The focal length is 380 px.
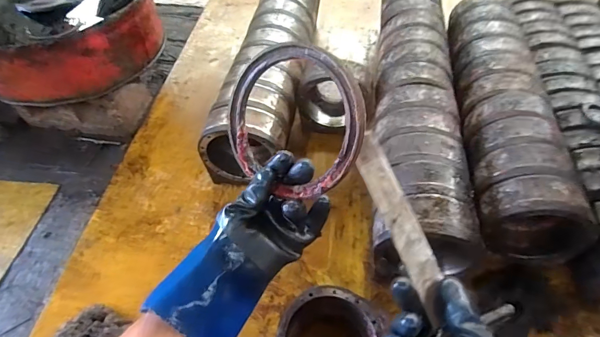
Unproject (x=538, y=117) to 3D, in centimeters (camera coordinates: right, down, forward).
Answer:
(58.5, -12.6, 92.8)

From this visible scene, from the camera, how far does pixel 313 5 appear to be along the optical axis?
143.2cm

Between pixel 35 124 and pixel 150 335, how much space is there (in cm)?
116.3

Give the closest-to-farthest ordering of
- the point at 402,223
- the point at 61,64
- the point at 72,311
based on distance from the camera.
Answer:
the point at 402,223 → the point at 72,311 → the point at 61,64

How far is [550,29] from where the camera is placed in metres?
1.255

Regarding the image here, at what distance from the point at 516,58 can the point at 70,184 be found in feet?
4.359

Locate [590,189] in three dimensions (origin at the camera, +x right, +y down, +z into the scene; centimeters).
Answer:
(67.3, 4.8, 87.6)

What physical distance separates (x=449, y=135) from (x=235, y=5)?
4.134 ft

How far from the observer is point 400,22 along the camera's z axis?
1.239m

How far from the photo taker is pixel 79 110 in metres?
1.176

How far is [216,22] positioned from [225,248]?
58.98 inches

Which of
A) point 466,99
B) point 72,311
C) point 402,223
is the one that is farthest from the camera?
point 466,99

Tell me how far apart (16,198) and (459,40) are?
1424mm

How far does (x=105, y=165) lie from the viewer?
44.98 inches

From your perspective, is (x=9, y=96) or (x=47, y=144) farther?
(x=47, y=144)

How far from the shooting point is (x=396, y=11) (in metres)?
1.278

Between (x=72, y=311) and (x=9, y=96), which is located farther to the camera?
(x=9, y=96)

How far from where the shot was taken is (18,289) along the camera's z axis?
35.47 inches

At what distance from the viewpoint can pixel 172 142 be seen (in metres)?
1.211

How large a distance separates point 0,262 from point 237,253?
888 millimetres

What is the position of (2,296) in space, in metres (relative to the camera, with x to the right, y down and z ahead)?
(-0.695, 0.300, 0.885)

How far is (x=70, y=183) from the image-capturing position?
109.0 cm

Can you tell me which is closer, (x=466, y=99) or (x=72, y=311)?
(x=72, y=311)
